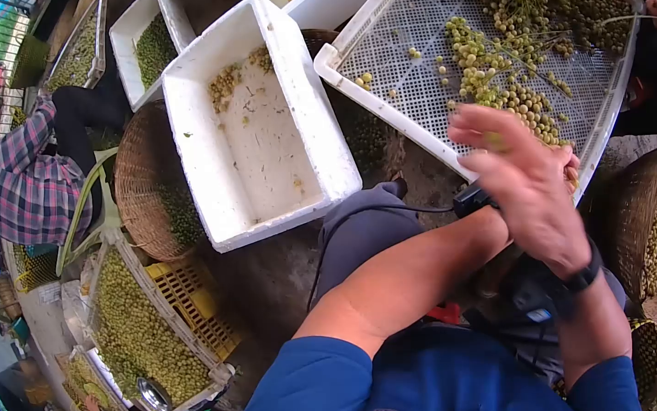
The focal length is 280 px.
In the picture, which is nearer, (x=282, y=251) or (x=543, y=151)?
(x=543, y=151)

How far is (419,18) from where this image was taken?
1.533 ft

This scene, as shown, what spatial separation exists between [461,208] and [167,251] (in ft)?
2.946

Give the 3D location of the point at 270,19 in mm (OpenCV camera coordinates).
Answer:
(-117, -331, 426)

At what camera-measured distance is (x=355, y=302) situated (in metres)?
0.272

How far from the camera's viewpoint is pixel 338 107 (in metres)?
0.790

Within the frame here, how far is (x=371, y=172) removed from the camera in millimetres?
773

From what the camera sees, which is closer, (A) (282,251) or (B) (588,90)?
(B) (588,90)

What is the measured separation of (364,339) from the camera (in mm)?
254

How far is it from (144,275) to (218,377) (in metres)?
0.356

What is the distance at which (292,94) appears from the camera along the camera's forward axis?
1.411 feet

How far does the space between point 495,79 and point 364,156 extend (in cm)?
41.3

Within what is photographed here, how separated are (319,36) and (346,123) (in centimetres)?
26.1

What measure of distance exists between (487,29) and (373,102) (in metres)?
0.315

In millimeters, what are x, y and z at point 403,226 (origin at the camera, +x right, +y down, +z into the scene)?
(90, 27, 334)

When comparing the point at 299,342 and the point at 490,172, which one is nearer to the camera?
the point at 490,172

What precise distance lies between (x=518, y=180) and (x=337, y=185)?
1.019 ft

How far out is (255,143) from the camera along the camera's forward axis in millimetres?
650

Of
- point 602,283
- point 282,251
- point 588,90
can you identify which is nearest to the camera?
point 602,283

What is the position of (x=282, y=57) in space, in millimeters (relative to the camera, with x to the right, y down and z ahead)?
(-85, -246, 425)

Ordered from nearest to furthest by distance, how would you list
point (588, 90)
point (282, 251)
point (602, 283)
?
point (602, 283) → point (588, 90) → point (282, 251)

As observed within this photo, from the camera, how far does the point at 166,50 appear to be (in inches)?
33.36

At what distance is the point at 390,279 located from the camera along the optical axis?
0.277 m
